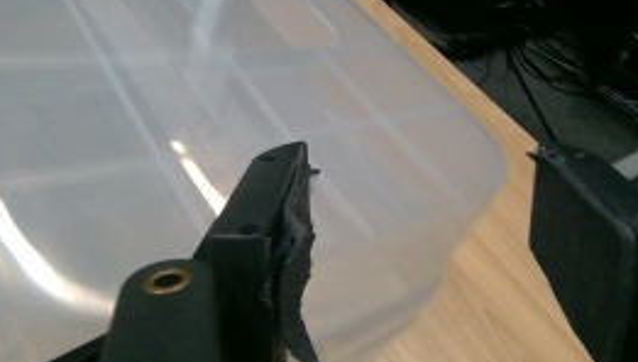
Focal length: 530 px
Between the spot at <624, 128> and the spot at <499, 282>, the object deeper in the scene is the spot at <624, 128>.
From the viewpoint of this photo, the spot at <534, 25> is 1.9 metres away.
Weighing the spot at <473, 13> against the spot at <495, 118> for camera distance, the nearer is the spot at <495, 118>.
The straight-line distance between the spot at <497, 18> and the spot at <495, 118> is 1.3 metres.
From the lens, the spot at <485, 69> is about 1.7 metres away.
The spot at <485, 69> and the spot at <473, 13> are 0.2 metres apart.
